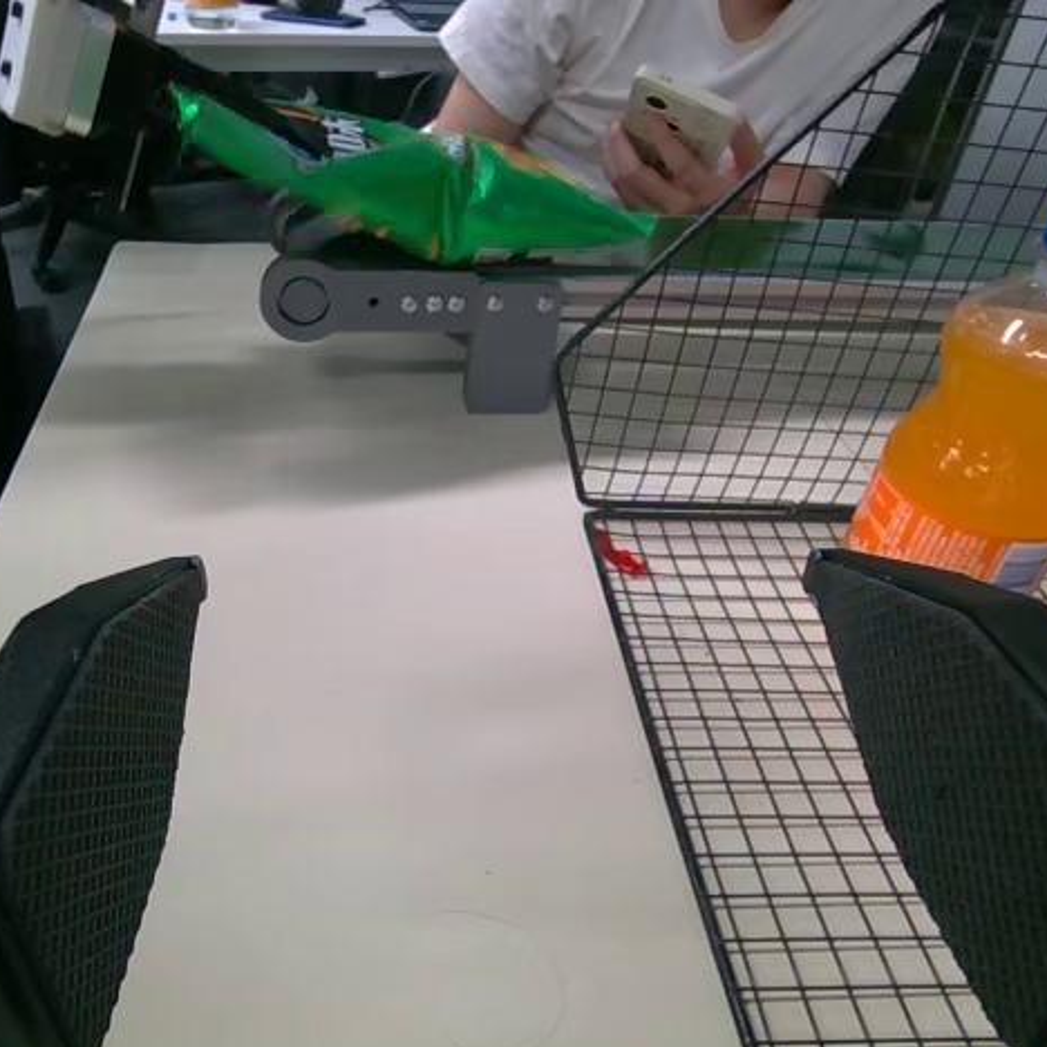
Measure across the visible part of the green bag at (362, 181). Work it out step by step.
True span ≈ 19.9 cm
Edge pixels: (204, 151), (648, 237)
Span in pixels = sqrt((648 - 204)^2 + (237 - 151)^2) = 452 px
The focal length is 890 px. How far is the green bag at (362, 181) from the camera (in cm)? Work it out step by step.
Depth = focal length * true span / span in pixels = 890 * 19.9 / 452 = 39.2 cm
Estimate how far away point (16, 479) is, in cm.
37.1
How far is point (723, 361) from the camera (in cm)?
46.7
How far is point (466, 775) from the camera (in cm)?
26.5
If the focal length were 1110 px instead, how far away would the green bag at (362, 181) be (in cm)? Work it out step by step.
Depth = focal length * true span / span in pixels = 1110 * 19.9 / 452 = 48.9 cm
